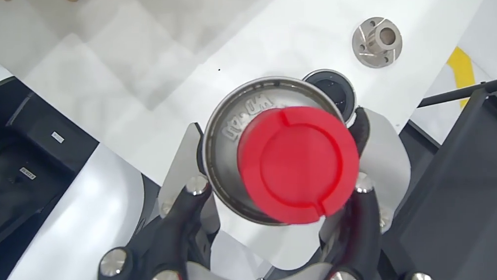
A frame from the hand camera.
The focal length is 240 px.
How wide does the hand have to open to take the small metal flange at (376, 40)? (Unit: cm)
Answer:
Approximately 5.1 cm.
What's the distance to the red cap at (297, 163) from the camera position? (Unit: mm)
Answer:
Approximately 72 mm.
